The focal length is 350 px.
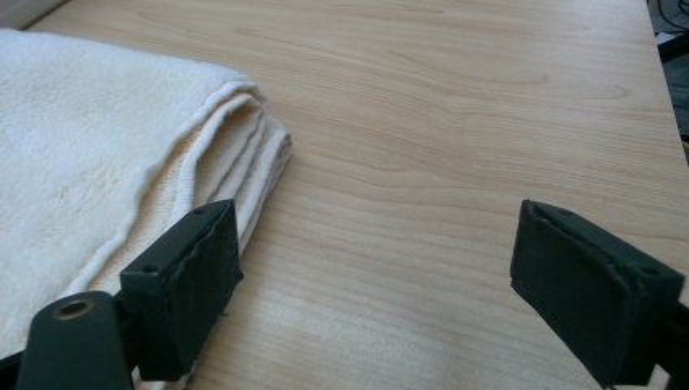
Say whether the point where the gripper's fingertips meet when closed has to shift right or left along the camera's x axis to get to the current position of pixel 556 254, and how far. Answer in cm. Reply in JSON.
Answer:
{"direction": "right", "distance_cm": 3.8}

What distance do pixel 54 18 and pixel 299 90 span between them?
229 millimetres

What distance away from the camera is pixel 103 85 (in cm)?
14.5

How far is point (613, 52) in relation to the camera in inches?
8.50

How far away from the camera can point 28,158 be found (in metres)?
0.132

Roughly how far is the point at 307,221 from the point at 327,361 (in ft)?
0.194

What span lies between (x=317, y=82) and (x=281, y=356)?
0.508ft

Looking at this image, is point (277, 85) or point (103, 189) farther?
point (277, 85)

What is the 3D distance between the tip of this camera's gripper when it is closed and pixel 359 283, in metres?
0.039

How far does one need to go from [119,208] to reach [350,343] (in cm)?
9.3

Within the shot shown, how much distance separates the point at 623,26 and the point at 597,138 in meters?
0.113

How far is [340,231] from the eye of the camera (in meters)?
0.155

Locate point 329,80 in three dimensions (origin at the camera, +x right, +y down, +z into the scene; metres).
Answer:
(-0.009, -0.071, 0.215)

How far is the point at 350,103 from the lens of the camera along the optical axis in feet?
0.663

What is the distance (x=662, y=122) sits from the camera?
18.1 cm

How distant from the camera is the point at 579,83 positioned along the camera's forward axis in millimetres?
201

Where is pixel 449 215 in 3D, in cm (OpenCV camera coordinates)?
(4.7, 0.9, 15.7)

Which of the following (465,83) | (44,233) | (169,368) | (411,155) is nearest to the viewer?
(169,368)

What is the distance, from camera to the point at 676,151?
0.170 m

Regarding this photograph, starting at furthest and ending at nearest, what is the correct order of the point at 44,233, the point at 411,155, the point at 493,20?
the point at 493,20
the point at 411,155
the point at 44,233

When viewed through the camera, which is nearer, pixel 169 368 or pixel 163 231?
pixel 169 368

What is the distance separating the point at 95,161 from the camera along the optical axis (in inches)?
5.20

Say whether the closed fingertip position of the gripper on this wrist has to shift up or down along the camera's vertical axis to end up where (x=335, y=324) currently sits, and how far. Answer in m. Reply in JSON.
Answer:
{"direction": "down", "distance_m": 0.040}

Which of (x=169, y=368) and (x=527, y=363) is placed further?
(x=527, y=363)

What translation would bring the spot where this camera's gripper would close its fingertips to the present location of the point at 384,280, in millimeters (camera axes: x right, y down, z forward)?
(7, 25, 28)

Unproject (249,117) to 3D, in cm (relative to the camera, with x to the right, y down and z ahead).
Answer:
(-3.9, -3.2, 14.6)
